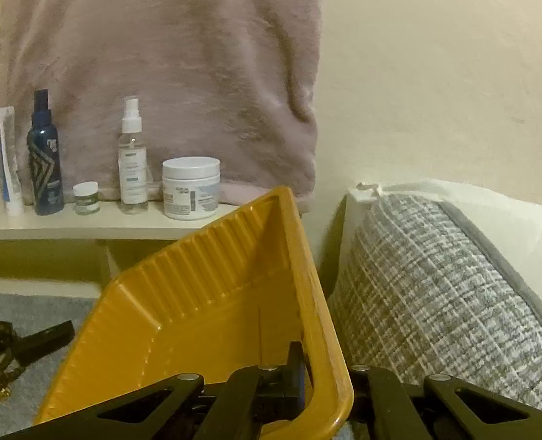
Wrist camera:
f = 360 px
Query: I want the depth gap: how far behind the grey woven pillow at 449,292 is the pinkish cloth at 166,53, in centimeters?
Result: about 14.4 centimeters
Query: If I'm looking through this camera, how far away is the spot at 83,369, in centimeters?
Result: about 20.9 centimeters
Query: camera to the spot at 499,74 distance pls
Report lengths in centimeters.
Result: about 40.9 centimeters
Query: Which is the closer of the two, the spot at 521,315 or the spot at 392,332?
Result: the spot at 521,315
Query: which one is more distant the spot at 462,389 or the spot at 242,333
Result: the spot at 242,333
